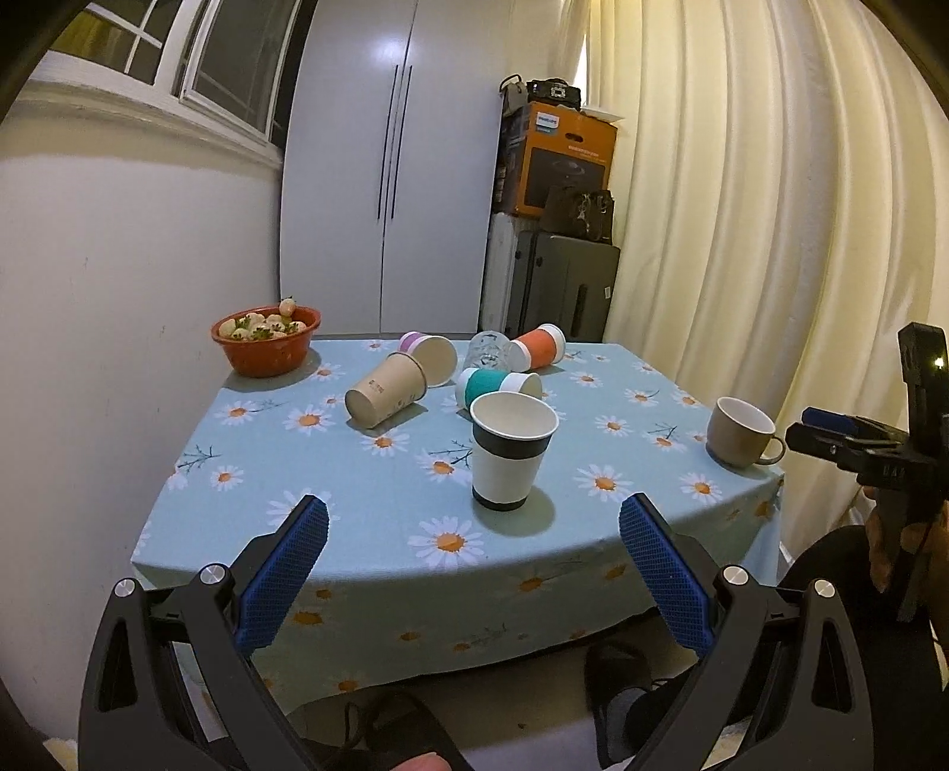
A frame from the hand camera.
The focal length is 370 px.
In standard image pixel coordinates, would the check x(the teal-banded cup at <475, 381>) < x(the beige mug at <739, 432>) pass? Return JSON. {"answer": "yes"}
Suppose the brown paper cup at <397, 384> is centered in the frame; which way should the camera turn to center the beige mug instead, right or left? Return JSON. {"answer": "right"}
